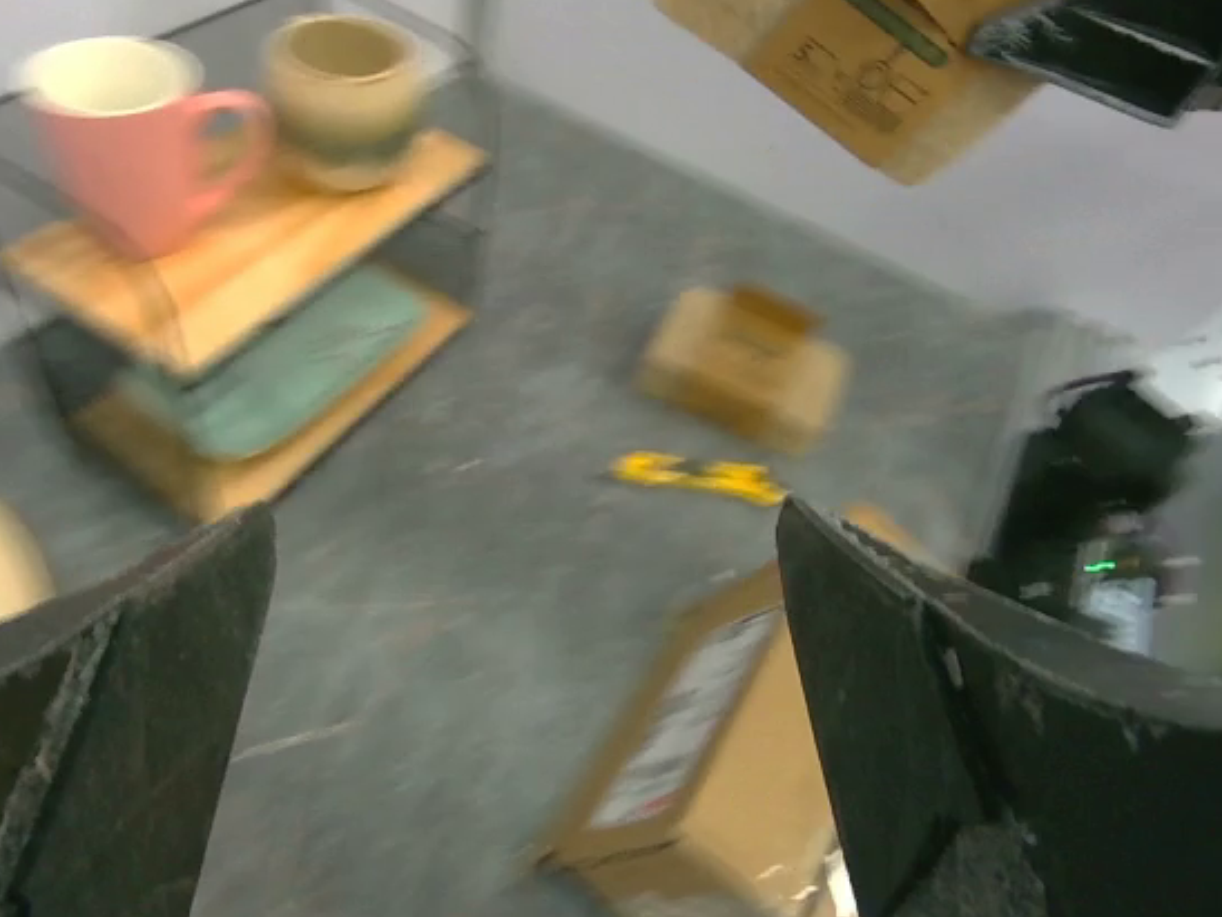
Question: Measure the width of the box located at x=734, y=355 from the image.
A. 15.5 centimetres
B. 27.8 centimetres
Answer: A

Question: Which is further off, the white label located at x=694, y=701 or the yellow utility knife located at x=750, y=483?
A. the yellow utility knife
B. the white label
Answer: A

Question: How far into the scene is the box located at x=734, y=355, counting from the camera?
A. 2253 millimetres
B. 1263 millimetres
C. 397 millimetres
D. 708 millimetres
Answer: D

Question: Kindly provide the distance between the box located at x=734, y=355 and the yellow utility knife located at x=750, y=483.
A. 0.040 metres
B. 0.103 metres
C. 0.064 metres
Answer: B

